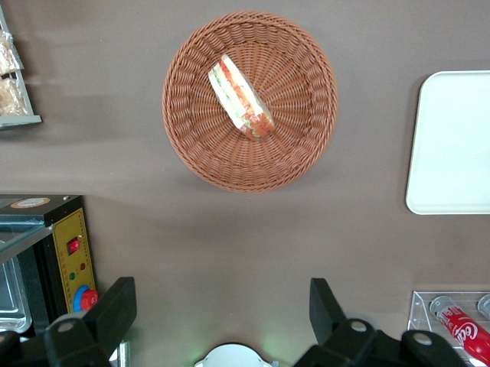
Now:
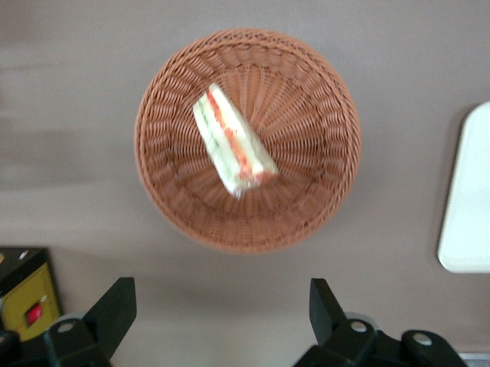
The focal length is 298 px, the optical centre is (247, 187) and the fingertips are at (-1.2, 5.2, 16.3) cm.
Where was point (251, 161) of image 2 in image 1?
[254, 106]
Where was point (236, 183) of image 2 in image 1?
[243, 122]
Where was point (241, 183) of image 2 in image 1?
[246, 122]
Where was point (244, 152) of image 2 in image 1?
[249, 100]
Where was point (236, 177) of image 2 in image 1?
[242, 117]
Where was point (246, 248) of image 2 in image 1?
[249, 188]
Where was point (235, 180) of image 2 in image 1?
[241, 120]
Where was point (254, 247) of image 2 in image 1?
[255, 187]
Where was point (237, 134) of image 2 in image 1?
[243, 88]
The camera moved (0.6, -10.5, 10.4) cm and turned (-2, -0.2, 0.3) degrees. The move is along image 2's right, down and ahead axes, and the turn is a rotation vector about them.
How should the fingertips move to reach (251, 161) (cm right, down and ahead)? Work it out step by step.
Match in image 1: (254, 106)
Lens distortion: small
Without the rotation = (254, 106) rotated by (2, 0.2, -0.3) degrees = (255, 95)
Parallax in y = 95 - 161 = -66 px
Pixels from centre = 95 - 187 = -92 px
Depth = (focal length * move down - pixels from centre * move ahead) / parallax = (298 * (-10.5) - (-92) * 10.4) / (-66) = (-3129 - (-956.8)) / (-66) = -2172.2 / (-66) = 32.9 cm
Right of the camera = (x - centre x) * depth / focal length = (251 - 247) * 32.9 / 298 = 0.4 cm
Down from the camera = (y - centre y) * depth / focal length = (161 - 187) * 32.9 / 298 = -2.9 cm
From the fingertips = (right, down, depth) - fingertips = (0.4, -2.9, 32.9) - (-1.2, 5.2, 16.3) = (1.6, -8.1, 16.6) cm
Between the fingers? no
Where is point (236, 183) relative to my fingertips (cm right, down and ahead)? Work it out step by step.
Match in image 1: (243, 122)
Lens distortion: small
Without the rotation = (243, 122) rotated by (2, 0.2, -0.3) degrees = (244, 111)
Parallax in y = 111 - 183 = -72 px
Pixels from centre = 111 - 187 = -76 px
Depth = (focal length * move down - pixels from centre * move ahead) / parallax = (298 * (-10.5) - (-76) * 10.4) / (-72) = (-3129 - (-790.4)) / (-72) = -2338.6 / (-72) = 32.5 cm
Right of the camera = (x - centre x) * depth / focal length = (236 - 247) * 32.5 / 298 = -1.2 cm
Down from the camera = (y - centre y) * depth / focal length = (183 - 187) * 32.5 / 298 = -0.4 cm
From the fingertips = (right, down, depth) - fingertips = (-1.2, -0.4, 32.5) - (-1.2, 5.2, 16.3) = (0.0, -5.6, 16.2) cm
Between the fingers? no
